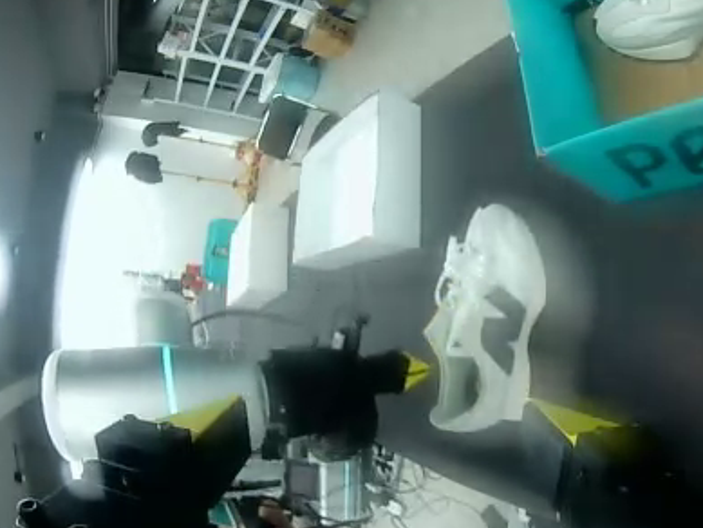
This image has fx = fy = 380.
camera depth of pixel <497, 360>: 41 cm.
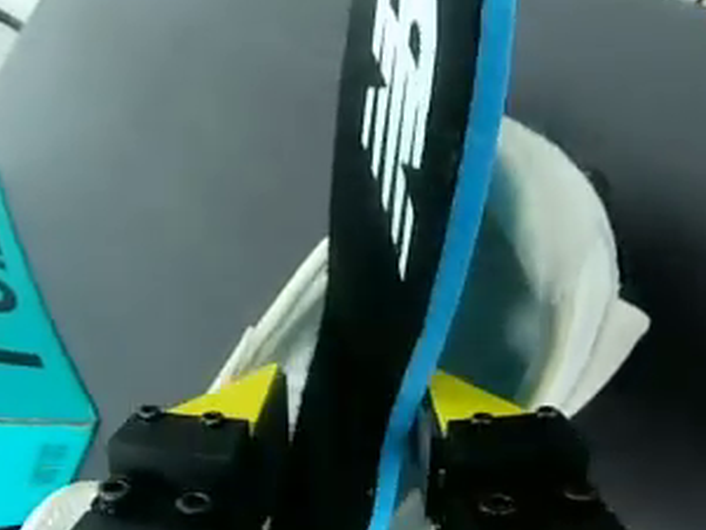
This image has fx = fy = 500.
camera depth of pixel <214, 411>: 10 cm.
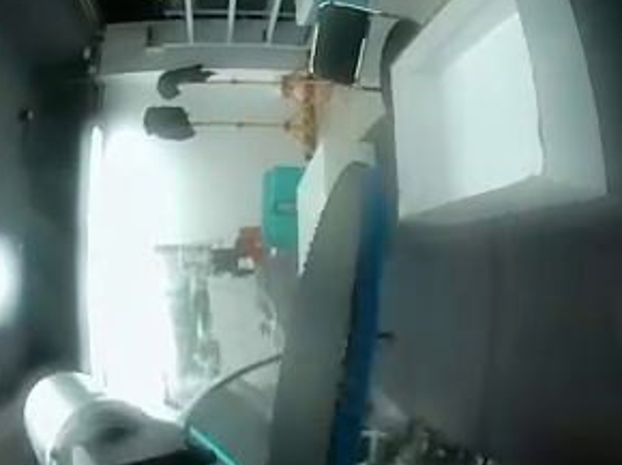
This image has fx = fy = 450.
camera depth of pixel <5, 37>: 317 cm.
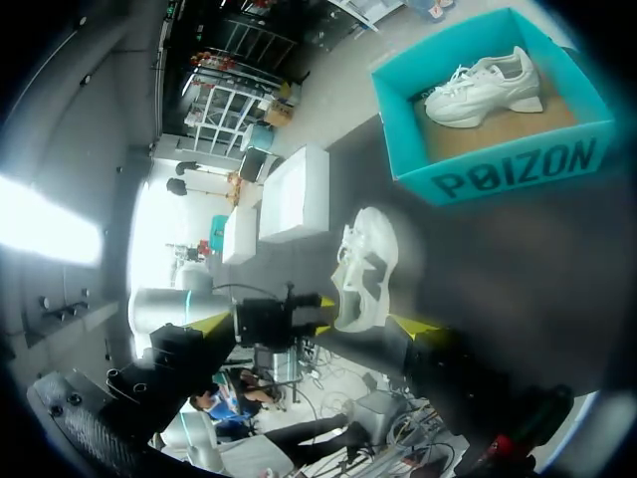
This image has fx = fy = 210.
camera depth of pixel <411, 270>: 41 cm.
